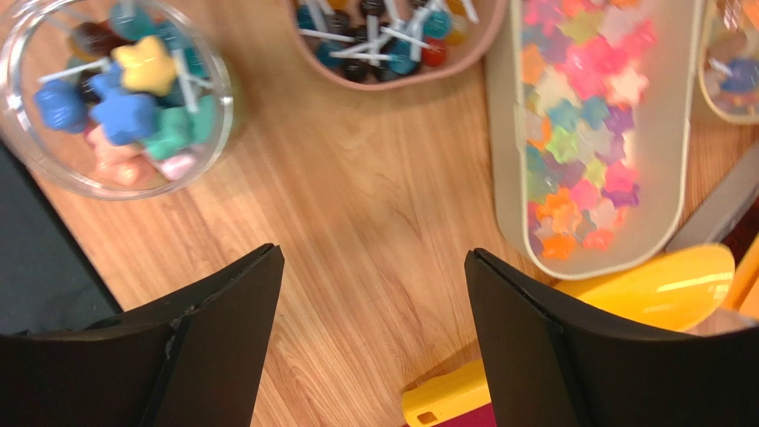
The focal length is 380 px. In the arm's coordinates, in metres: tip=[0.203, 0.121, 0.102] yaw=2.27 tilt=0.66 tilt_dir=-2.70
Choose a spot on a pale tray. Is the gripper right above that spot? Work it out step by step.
Pale tray: pixel (664, 178)
Where the gripper would land: (345, 204)
Offset right in the image ~ 0.190 m
Offset up in the image ~ 0.015 m
Image right, in the arm's axes = (cos(yaw), sin(yaw)) = (cos(2.27), sin(2.27)) = (-0.644, 0.765)
Image up, in the arm's axes = (-sin(yaw), cos(yaw)) = (-0.765, -0.644)
Move = offset right * image right + offset up * image up = 0.190 * (-0.644, 0.765) + 0.015 * (-0.765, -0.644) = (-0.134, 0.136) m
New position = tip + move = (0.203, 0.121) + (-0.134, 0.136) = (0.069, 0.257) m
Length of the move = sqrt((-0.134)**2 + 0.136**2) = 0.191 m
Lined up (within 0.02 m)? 0.191 >= 0.02, so no
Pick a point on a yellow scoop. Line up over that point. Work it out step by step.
Yellow scoop: pixel (659, 284)
Where the gripper would land: (345, 204)
Offset right in the image ~ 0.187 m
Offset up in the image ~ -0.049 m
Image right, in the arm's axes = (cos(yaw), sin(yaw)) = (cos(2.27), sin(2.27)) = (-0.644, 0.765)
Image up, in the arm's axes = (-sin(yaw), cos(yaw)) = (-0.765, -0.644)
Move = offset right * image right + offset up * image up = 0.187 * (-0.644, 0.765) + (-0.049) * (-0.765, -0.644) = (-0.083, 0.175) m
New position = tip + move = (0.203, 0.121) + (-0.083, 0.175) = (0.120, 0.296) m
Length of the move = sqrt((-0.083)**2 + 0.175**2) = 0.194 m
Lined up to begin with (within 0.02 m)? 0.194 >= 0.02, so no
